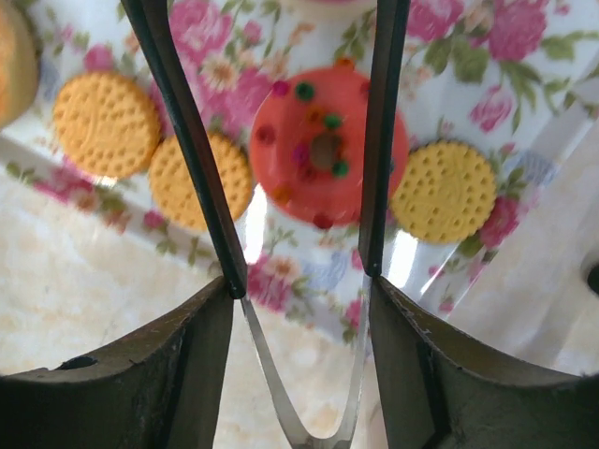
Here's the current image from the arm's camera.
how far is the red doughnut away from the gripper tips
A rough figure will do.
Close to 0.06 metres.
